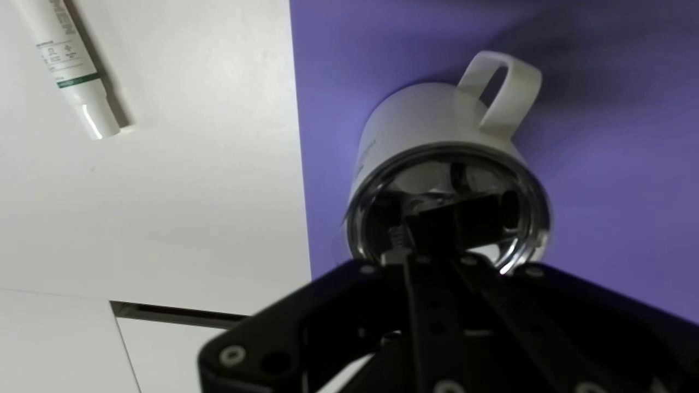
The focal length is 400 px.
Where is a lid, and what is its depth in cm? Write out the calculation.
Pixel: (452, 201)
Opposite edges: (354, 195), (549, 214)
Span in pixels = sqrt((549 - 354)^2 + (214 - 195)^2) = 196 px
True span: about 7.8 cm
Distance = focal length * true span / span in pixels = 400 * 7.8 / 196 = 15.9 cm
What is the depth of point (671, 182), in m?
0.250
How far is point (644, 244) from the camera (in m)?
0.273
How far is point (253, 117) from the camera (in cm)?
25.5
